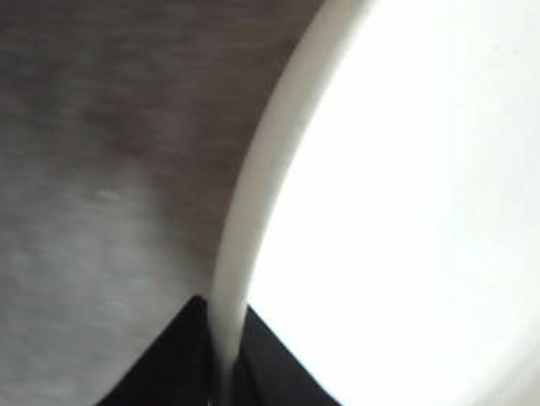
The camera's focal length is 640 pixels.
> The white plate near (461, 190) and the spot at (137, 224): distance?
about 0.078 meters
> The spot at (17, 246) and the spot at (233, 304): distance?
about 0.064 meters
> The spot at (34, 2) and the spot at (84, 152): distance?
about 0.033 meters
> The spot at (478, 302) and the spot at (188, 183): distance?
about 0.092 meters
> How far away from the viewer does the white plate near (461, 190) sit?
about 0.159 meters
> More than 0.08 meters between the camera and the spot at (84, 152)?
yes
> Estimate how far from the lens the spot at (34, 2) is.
about 0.111 meters
